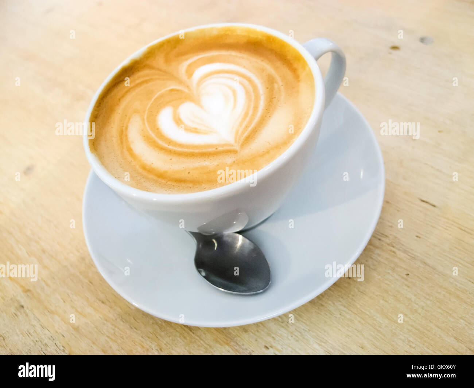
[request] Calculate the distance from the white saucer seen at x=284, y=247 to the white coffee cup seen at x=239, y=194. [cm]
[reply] About 4.6cm, straight-line.
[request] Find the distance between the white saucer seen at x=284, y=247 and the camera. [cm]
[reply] The camera is 22.5cm from the white saucer seen at x=284, y=247.
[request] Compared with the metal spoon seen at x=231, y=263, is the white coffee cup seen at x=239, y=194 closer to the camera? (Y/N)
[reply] Y.
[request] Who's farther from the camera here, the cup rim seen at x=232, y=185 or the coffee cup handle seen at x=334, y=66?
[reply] It would be the coffee cup handle.
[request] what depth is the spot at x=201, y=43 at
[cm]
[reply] Estimated at 25.4cm.
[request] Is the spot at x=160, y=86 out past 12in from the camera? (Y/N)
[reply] N.
